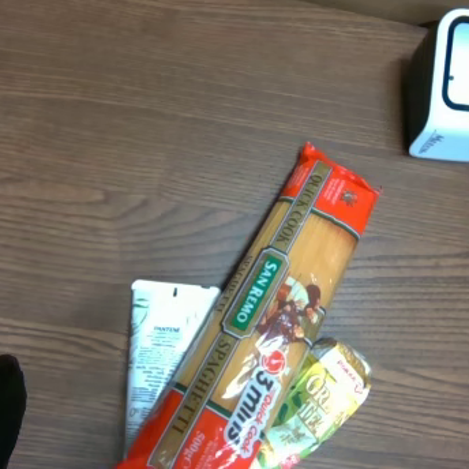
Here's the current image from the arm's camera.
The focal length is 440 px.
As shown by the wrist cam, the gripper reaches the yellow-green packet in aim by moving down.
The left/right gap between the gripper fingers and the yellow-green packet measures 0.06 metres to the right.
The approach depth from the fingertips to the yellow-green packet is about 0.18 metres.
